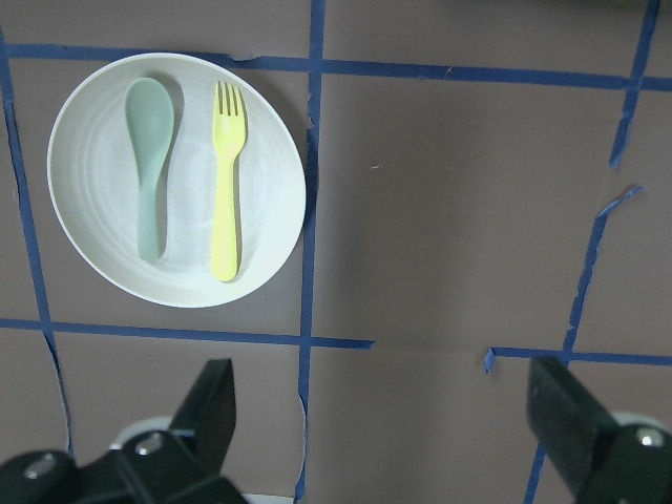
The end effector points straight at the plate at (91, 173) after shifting 22.1 cm to the left and 5.0 cm up.
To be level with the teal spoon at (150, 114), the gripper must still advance 23.8 cm.
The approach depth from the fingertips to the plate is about 24.8 cm.
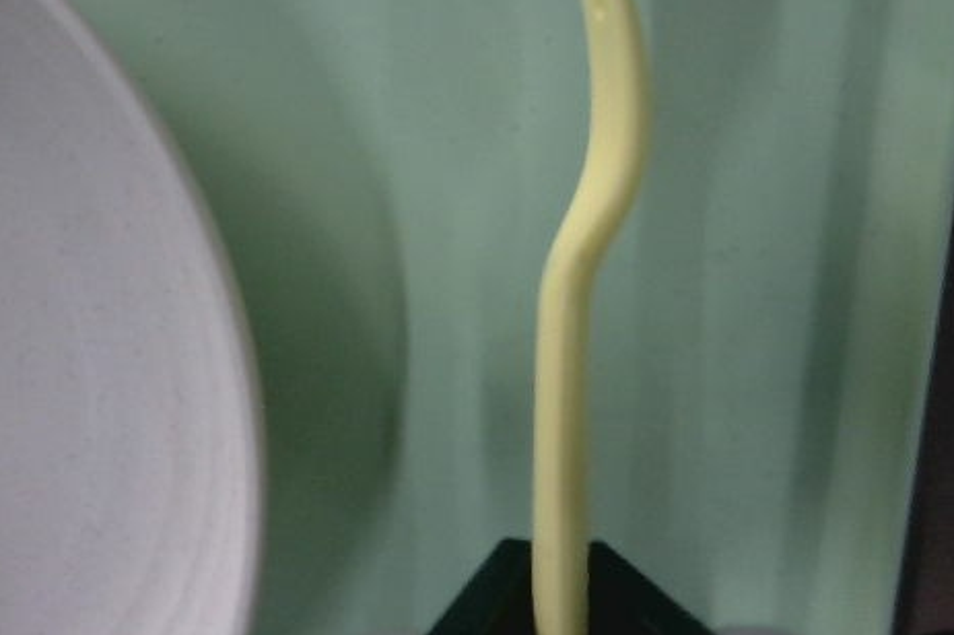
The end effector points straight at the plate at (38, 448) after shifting 9.2 cm to the left and 2.0 cm up.
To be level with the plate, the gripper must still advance 1.3 cm.
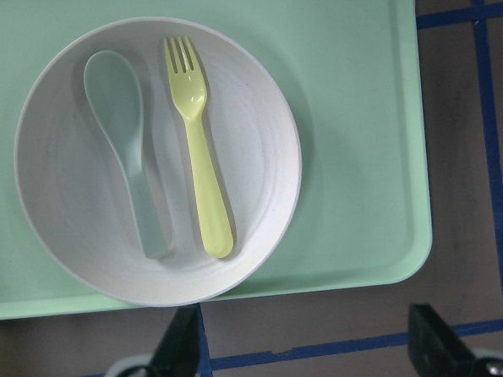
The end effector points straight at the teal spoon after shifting 12.7 cm to the left and 11.1 cm up.
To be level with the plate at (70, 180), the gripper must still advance 13.2 cm.
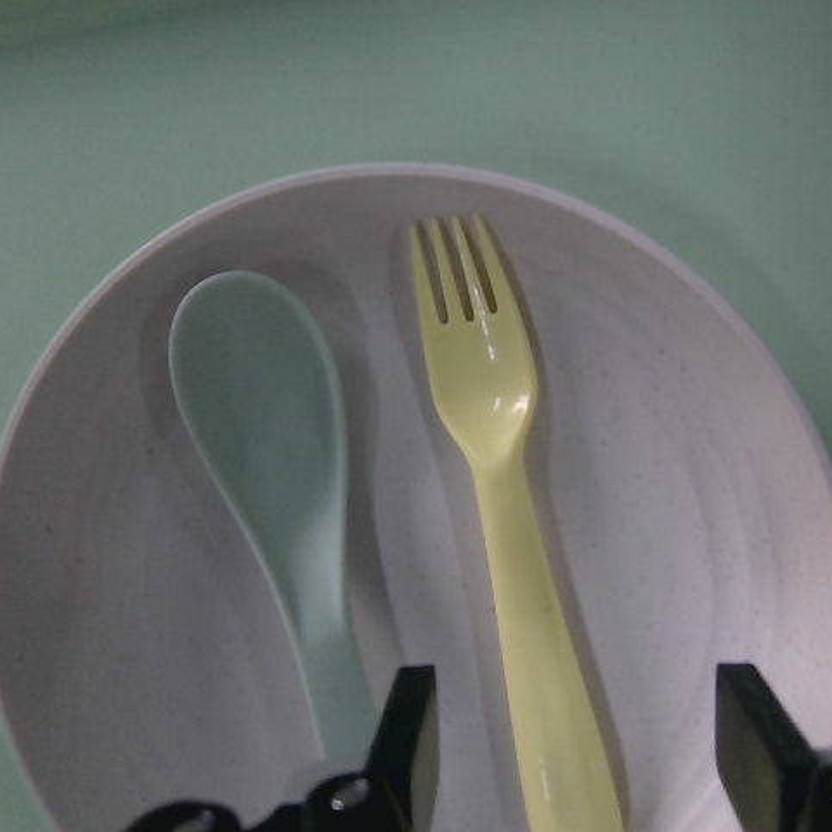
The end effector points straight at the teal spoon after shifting 7.4 cm to the left and 6.7 cm up.
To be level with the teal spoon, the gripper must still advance 3.6 cm.
